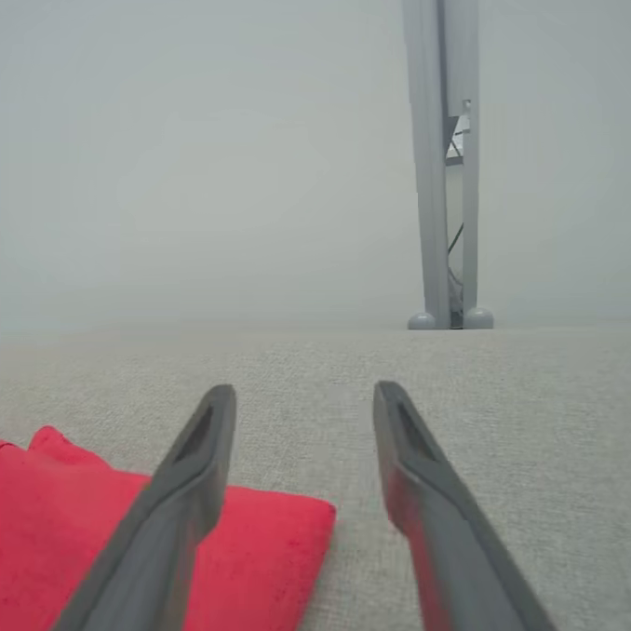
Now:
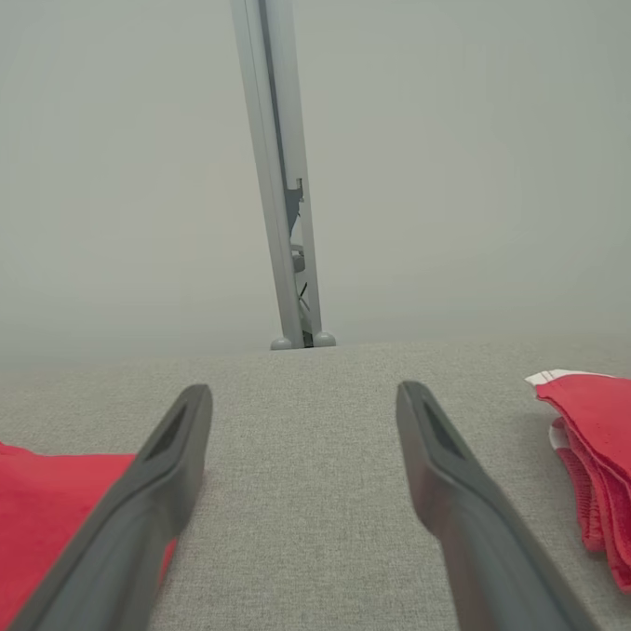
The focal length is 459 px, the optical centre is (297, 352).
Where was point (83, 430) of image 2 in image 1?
[173, 427]
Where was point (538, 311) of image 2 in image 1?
out of view
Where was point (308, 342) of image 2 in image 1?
[456, 320]
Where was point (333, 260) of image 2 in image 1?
[501, 214]
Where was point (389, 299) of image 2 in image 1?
[575, 268]
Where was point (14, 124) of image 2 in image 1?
[127, 59]
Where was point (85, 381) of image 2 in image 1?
[186, 358]
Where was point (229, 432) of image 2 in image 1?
[373, 457]
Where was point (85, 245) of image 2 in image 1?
[200, 199]
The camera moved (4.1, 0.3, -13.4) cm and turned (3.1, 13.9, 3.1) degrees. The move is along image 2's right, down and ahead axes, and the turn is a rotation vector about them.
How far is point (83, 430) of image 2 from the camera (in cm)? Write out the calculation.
In image 1: (173, 427)
Lens distortion: small
With the camera's turn undone = (173, 427) rotated by (-3.1, -13.9, -3.1) degrees = (46, 473)
Parallax in y = 473 - 430 = 43 px
Pixels from centre = 473 - 352 = 121 px
Depth = (focal length * move down - pixels from centre * move ahead) / parallax = (459 * 0.3 - 121 * (-13.4)) / 43 = (137.7 - (-1621.4)) / 43 = 1759.1 / 43 = 40.9 cm
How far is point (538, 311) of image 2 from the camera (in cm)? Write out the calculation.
In image 1: out of view, so can't triangulate
Depth ≈ 76.7 cm
